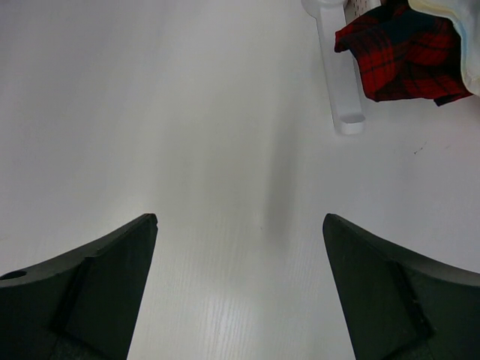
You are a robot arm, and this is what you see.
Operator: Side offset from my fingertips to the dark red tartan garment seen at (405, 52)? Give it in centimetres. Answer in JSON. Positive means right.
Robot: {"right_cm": 13.7}
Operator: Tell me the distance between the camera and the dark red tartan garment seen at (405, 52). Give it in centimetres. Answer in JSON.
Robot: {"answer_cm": 24.2}
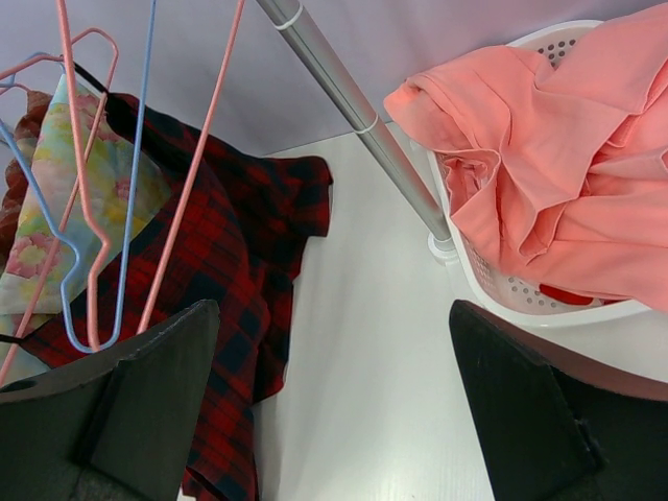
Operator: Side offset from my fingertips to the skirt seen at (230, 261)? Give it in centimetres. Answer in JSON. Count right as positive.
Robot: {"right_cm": -12.3}
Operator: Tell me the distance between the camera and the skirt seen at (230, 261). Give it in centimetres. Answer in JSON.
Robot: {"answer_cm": 47.7}
